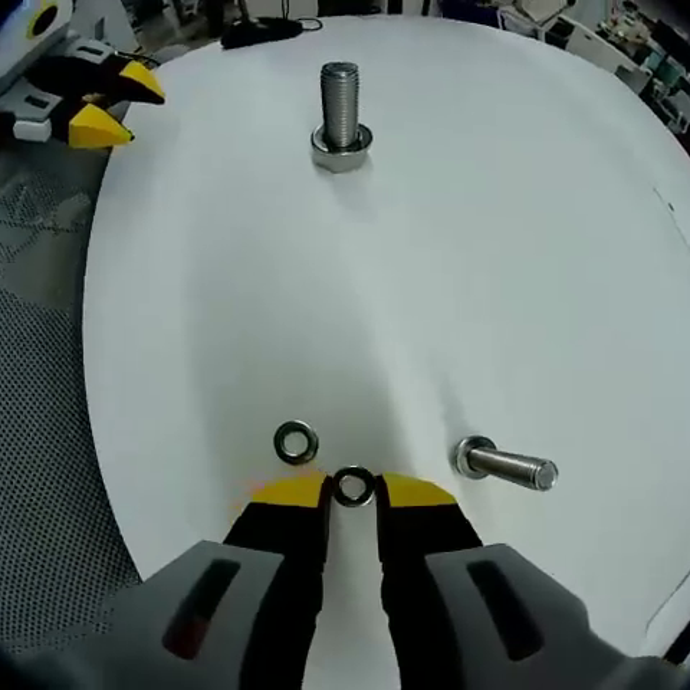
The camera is 13.5 centimeters above the table.
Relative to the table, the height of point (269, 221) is 0.0 centimeters.
